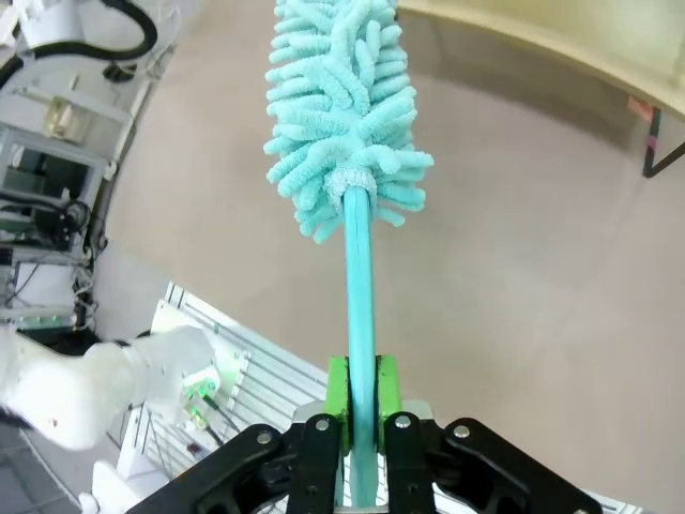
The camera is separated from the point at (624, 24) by 9.3 inches.
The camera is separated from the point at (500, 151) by 16.9 inches.
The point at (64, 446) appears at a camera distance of 14.2 inches.
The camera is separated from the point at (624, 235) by 14.7 inches.
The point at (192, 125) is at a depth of 22.8 inches.
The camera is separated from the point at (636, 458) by 13.7 inches.
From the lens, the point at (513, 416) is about 16.2 inches away.
